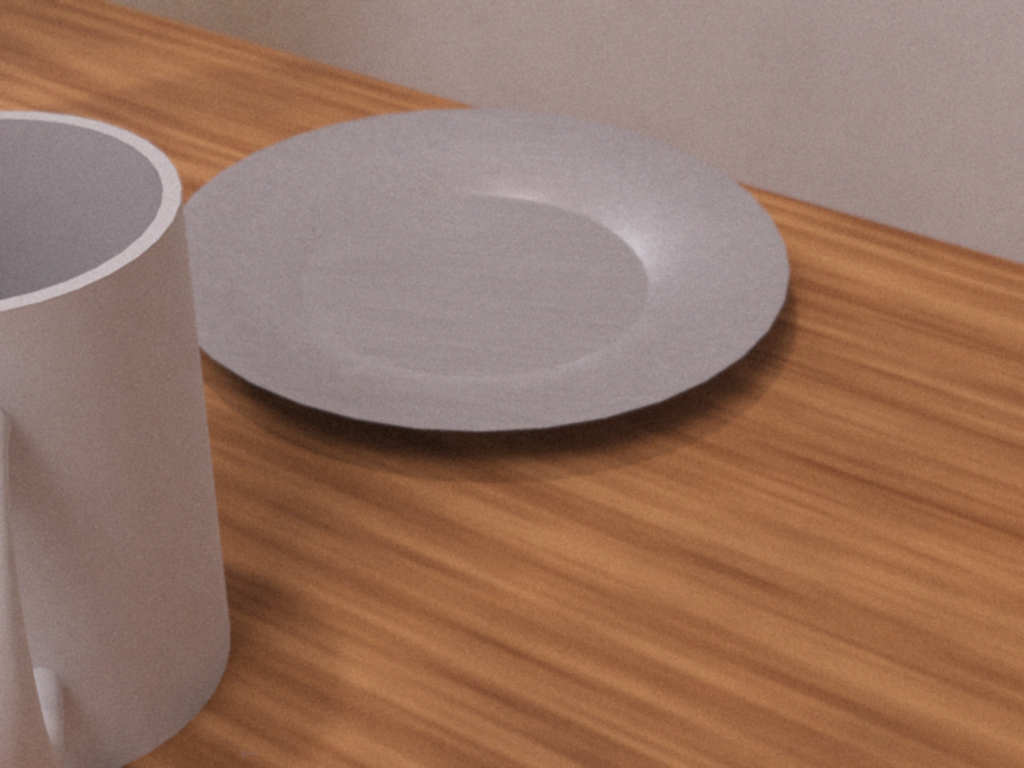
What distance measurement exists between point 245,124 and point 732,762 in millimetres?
297

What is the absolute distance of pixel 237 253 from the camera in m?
0.439

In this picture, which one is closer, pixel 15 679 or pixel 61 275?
pixel 15 679

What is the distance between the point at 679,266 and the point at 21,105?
23.4cm

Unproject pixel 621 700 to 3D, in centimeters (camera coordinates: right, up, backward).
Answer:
(2.2, -6.3, -32.2)

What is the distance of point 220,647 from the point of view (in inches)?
12.68

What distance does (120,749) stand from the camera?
0.996ft

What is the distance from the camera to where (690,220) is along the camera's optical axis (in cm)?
45.8

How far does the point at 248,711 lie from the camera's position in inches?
12.51

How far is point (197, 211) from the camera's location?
0.451m

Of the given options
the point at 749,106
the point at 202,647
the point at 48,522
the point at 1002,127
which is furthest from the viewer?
the point at 749,106

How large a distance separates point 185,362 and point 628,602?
0.376 feet

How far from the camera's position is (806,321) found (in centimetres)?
43.7

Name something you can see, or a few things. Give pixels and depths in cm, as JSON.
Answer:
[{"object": "plate", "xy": [479, 269], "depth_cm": 44.8}]

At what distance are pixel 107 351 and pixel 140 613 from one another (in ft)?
0.183

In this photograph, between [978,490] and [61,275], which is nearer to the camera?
[61,275]

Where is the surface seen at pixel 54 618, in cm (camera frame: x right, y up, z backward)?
(-7.9, -4.0, -28.0)

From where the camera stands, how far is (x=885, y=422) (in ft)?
1.312
